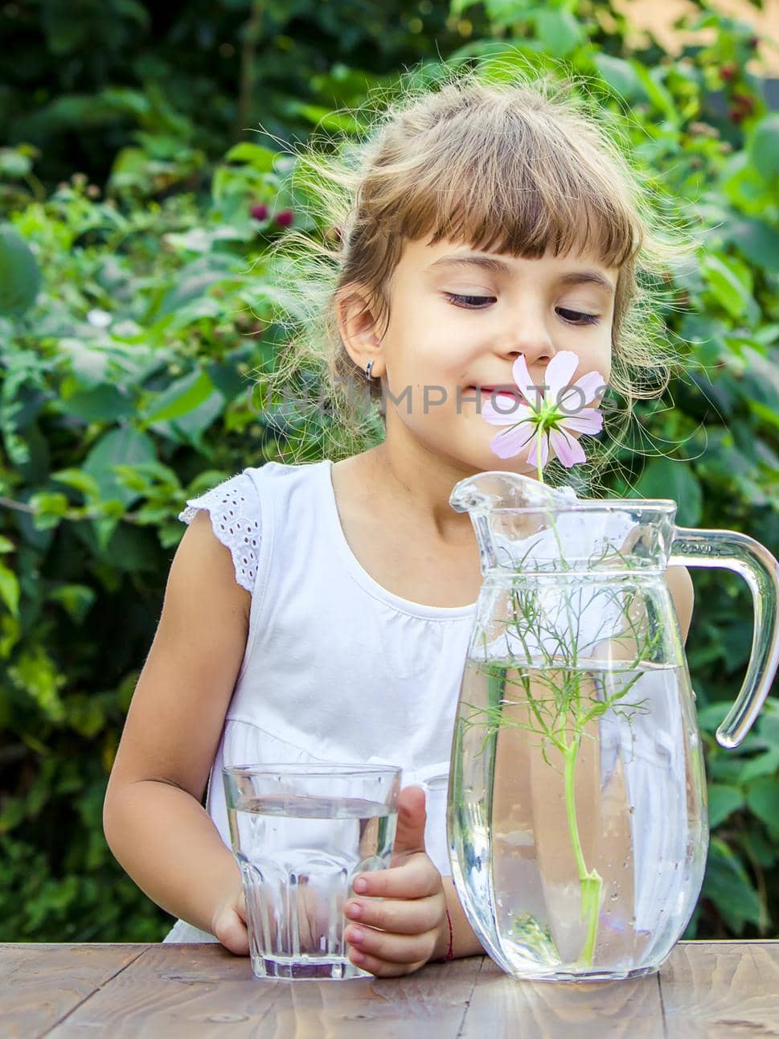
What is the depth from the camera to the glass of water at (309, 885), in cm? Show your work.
Opposite edges: (315, 764), (314, 979)
True span across the view ≈ 13.3 cm
Span in the image = √((315 - 314)² + (979 - 764)²) = 215 px
Focal length ≈ 1460 px
Distance = focal length · true span / span in the image = 1460 · 13.3 / 215 = 90.3 cm
